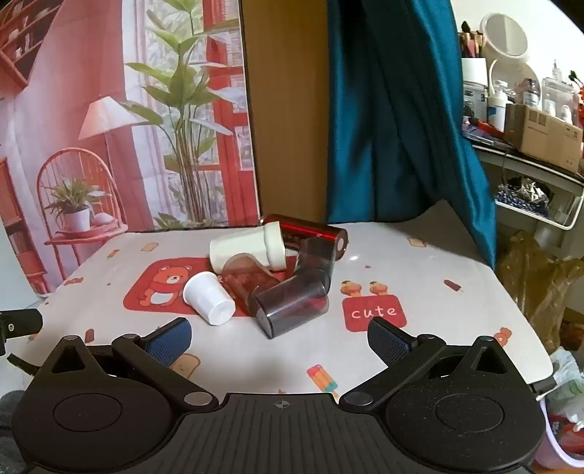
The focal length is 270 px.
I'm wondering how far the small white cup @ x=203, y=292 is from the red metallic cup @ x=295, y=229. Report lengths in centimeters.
23.6
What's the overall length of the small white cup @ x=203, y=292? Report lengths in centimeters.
8.4
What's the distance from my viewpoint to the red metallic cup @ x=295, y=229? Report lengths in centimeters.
54.0
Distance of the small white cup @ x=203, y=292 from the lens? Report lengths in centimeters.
38.0
